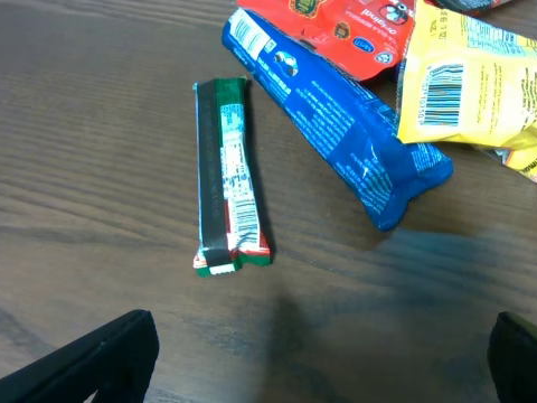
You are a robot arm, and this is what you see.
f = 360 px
**To touch the blue packet seen at column 388, row 169 and then the puffed yellow packet seen at column 500, row 94, should the gripper travel to the left or right?
1) right
2) left**
1

**Moving a pointer rightward across the image, is the blue packet seen at column 388, row 169 reached after the puffed yellow packet seen at column 500, row 94?
1) yes
2) no**
2

